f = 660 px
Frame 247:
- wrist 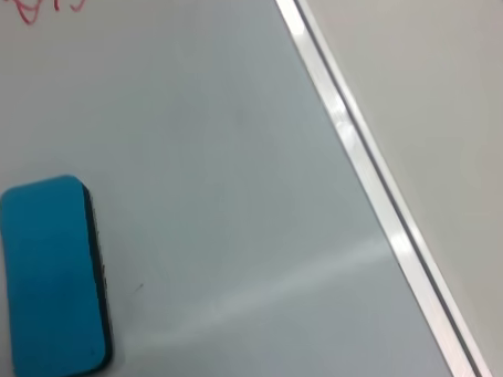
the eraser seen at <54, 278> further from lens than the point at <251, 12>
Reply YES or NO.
NO
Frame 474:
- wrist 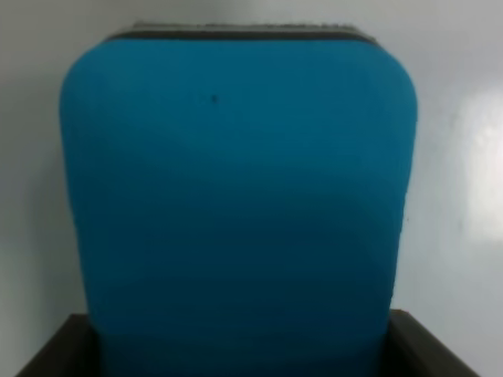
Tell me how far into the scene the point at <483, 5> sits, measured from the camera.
approx. 6.9 in
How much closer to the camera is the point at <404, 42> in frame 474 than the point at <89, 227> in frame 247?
8.7 in
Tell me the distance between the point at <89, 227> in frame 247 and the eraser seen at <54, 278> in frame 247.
approx. 1.4 in
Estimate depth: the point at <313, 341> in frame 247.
approx. 14.4 in
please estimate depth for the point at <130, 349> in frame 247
approx. 14.8 in
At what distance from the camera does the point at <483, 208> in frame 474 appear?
approx. 7.3 in
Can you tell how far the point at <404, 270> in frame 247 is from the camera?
approx. 14.8 in
